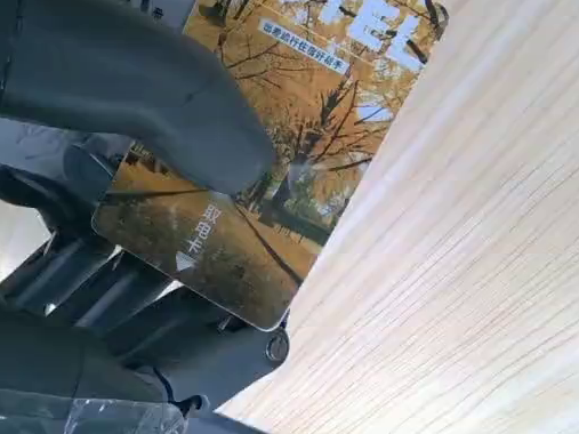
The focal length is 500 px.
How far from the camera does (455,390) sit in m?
0.180

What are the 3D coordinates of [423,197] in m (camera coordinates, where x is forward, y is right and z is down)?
(0.141, 0.037, -0.006)

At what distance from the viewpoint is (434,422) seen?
0.190 meters

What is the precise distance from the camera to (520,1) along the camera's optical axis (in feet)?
0.376

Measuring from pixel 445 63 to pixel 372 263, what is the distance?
0.061 metres

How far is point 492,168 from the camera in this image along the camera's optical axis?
135 mm

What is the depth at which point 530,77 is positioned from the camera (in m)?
0.123

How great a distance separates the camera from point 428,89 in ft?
0.413

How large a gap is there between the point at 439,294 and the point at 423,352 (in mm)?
25

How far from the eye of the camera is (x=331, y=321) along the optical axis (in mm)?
167

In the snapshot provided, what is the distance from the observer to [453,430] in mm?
192

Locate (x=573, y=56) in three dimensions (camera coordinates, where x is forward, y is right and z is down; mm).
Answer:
(120, 65, -37)

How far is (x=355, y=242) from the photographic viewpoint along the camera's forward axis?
0.493 ft

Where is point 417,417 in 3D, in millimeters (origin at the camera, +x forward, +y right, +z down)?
(190, 48, 75)
